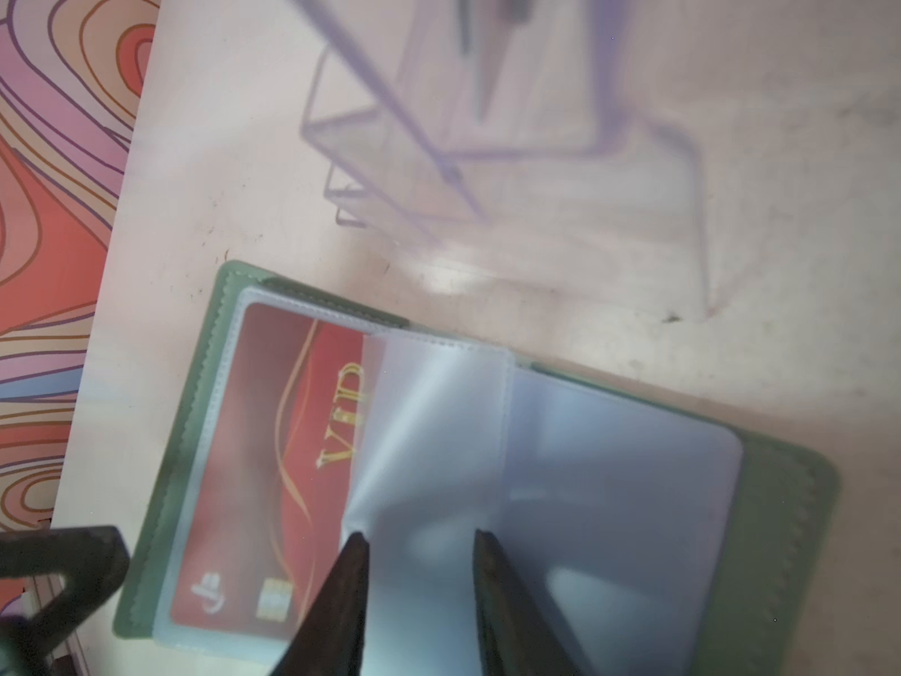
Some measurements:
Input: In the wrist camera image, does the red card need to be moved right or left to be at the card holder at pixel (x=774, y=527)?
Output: Right
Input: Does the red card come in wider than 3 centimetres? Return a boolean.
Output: True
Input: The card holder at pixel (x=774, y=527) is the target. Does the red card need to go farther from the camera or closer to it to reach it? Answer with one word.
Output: Closer
